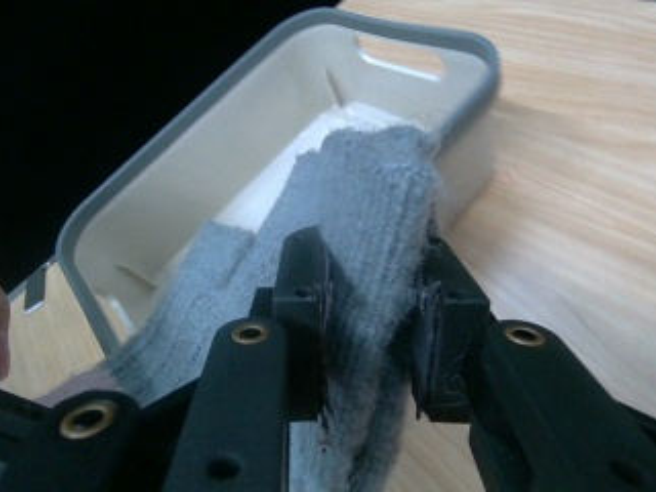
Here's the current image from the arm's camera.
From where the picture was taken, pixel 601,322 is about 232 millimeters away.
From where the picture was taken, pixel 19,21 is about 467 millimeters away.
From where the picture was taken, pixel 435,384 is about 80 millimeters away.
From where the picture was taken, pixel 80,27 is about 501 millimeters away.
From where the picture was taken, pixel 39,292 is about 423 millimeters away.
